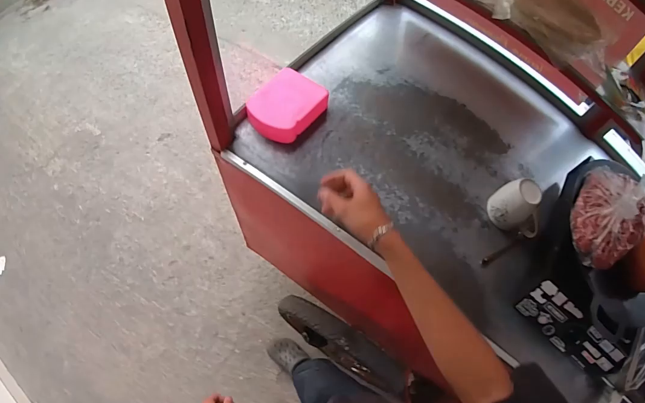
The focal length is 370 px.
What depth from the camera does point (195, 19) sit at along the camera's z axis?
16.59 inches

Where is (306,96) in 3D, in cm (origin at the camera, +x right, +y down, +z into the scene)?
(-3.1, -20.9, 71.6)

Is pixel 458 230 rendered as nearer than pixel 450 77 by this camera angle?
Yes

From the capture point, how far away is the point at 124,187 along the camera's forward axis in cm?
172.1

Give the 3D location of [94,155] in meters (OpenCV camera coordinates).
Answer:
(-1.244, -0.290, 1.757)

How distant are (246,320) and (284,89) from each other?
1.087 m

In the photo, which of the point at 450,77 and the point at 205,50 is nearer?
the point at 205,50

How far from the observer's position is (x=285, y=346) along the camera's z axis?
138.0 centimetres

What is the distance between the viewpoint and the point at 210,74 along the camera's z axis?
0.529 metres

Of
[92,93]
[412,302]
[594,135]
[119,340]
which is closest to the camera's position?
[412,302]

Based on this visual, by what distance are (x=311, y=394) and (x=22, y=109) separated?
256.6cm

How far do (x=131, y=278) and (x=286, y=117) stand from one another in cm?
126.3

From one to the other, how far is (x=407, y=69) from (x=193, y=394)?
1439 mm

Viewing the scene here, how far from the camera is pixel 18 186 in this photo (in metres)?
1.684

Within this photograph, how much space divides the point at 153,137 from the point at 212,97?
149.3cm

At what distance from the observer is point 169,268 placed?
5.118ft

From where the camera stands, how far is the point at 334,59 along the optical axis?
0.826 meters

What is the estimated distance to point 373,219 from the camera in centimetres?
52.7

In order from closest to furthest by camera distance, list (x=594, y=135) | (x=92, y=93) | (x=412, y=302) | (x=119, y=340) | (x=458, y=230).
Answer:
(x=412, y=302) → (x=458, y=230) → (x=594, y=135) → (x=119, y=340) → (x=92, y=93)

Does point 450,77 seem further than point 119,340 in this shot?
No

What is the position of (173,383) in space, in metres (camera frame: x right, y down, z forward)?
(-0.635, 0.759, 1.348)

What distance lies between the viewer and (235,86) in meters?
2.116

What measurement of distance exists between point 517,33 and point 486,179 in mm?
316
